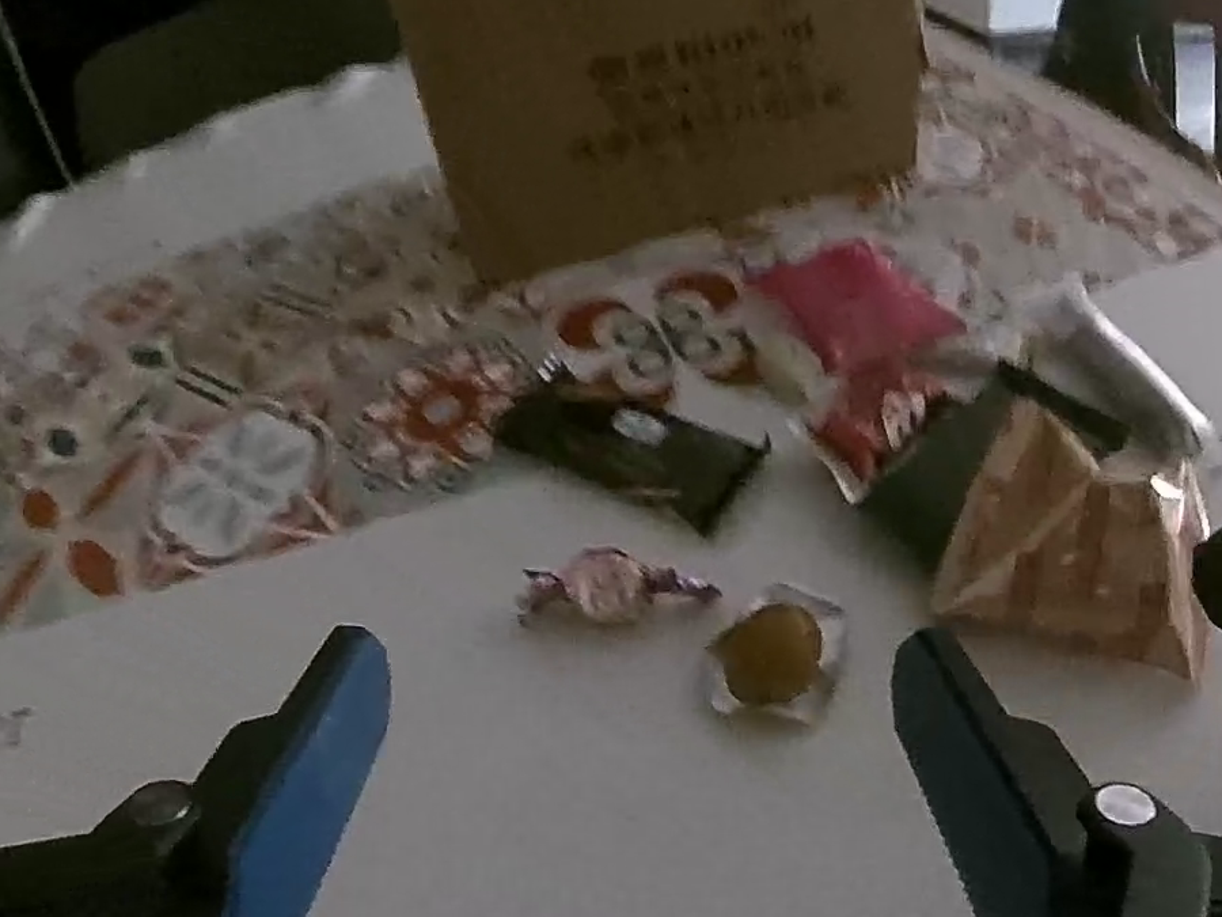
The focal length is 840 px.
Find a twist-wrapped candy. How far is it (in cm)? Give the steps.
Location: (606, 586)
Endpoints: (527, 586), (716, 586)
Apparent size = 716 - 527 = 189 px
Real size: about 5.2 cm
Depth = focal length * real size / apparent size = 840 * 5.2 / 189 = 23.1 cm
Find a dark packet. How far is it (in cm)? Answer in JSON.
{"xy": [665, 462], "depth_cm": 26.5}
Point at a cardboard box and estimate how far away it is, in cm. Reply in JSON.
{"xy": [636, 64], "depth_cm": 31.8}
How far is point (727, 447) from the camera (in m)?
0.266
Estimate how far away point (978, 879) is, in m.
0.076
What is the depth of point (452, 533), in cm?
26.7
